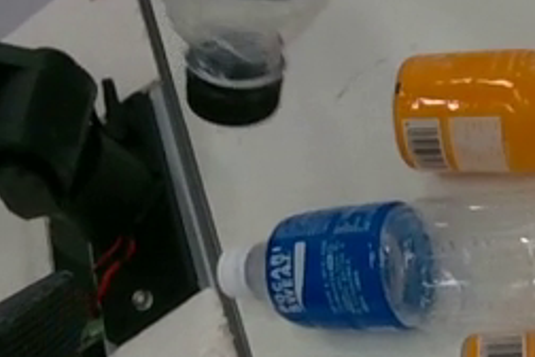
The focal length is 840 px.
<question>To bring the blue label seen at (325, 268) to the orange bottle seen at (472, 109), should the robot move it toward the left or the right side of the image? Return JSON.</question>
<answer>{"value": "right"}</answer>
<question>Assuming the orange bottle seen at (472, 109) stays put, should the blue label seen at (325, 268) be carried down or up in the picture to reach it? Return JSON.</question>
<answer>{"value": "up"}</answer>
<question>Please say whether the blue label seen at (325, 268) is too wide for gripper fingers that open to 20 millimeters. Return JSON.</question>
<answer>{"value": true}</answer>
